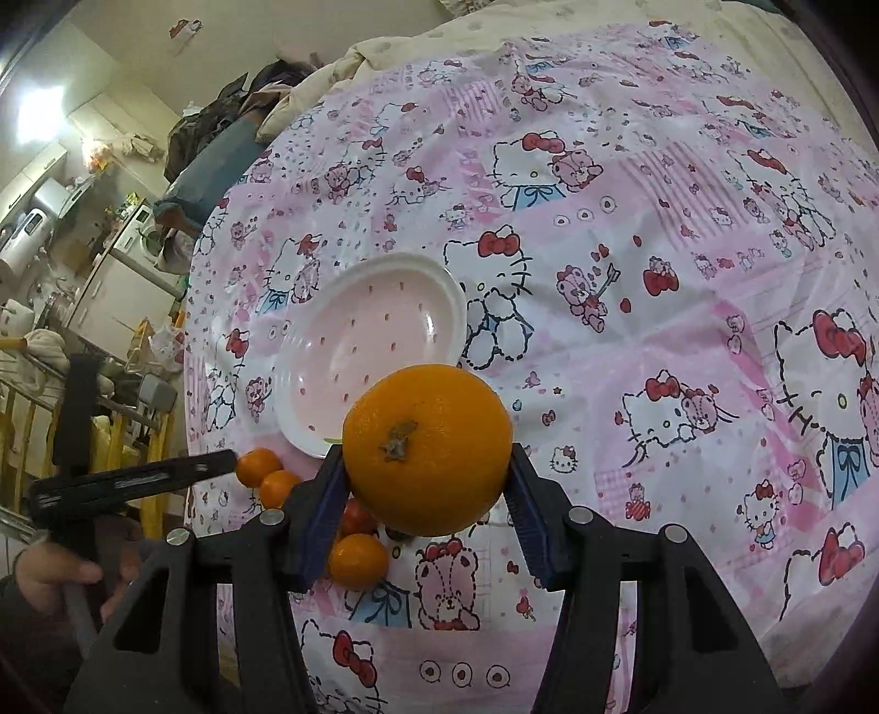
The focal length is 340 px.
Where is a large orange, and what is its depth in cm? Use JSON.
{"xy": [428, 437], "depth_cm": 9.7}
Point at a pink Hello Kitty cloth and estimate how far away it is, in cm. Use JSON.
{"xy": [654, 234], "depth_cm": 20.2}
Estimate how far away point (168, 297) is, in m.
2.107
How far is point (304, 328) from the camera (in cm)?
33.7
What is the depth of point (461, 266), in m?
0.288
